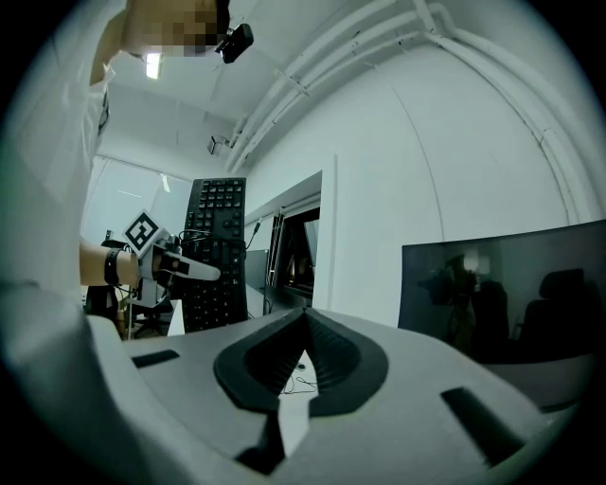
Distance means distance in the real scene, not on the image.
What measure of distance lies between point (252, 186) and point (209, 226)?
2.057 metres

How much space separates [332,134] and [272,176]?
0.837 m

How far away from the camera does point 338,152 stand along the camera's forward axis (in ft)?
2.673

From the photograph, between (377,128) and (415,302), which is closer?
(415,302)

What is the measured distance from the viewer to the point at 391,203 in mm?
523

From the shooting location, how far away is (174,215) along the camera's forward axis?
1824 millimetres

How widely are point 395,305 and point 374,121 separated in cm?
94.4

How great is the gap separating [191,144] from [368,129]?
115.96 inches

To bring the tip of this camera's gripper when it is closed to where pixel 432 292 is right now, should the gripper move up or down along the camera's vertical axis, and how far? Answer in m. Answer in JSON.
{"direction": "down", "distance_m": 0.056}

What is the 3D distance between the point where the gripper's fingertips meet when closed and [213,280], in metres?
0.199

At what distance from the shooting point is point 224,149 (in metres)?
2.138

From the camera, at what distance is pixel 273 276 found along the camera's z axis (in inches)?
58.29

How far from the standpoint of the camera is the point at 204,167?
83.87 inches

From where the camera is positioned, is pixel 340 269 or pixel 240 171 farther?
pixel 240 171

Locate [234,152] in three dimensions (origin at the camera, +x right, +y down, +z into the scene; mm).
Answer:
(-1119, -1366, 1934)

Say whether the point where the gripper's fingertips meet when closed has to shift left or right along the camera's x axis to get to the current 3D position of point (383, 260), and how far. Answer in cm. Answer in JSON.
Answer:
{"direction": "right", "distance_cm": 30.9}

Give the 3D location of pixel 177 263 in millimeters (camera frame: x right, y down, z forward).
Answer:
(-208, 42, 186)

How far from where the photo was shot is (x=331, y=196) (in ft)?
2.493

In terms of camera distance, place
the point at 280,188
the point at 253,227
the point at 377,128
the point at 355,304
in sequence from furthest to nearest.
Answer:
the point at 253,227, the point at 280,188, the point at 377,128, the point at 355,304

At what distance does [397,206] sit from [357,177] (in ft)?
0.884

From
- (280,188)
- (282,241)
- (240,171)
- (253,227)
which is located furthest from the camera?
(240,171)

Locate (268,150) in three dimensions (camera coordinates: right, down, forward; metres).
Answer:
(-0.553, -1.336, 1.938)

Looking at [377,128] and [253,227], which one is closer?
[377,128]

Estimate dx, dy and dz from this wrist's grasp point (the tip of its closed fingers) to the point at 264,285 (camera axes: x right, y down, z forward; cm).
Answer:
(-17.0, 15.7, 49.1)

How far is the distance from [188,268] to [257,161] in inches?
100.18

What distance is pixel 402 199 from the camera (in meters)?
0.490

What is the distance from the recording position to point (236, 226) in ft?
0.872
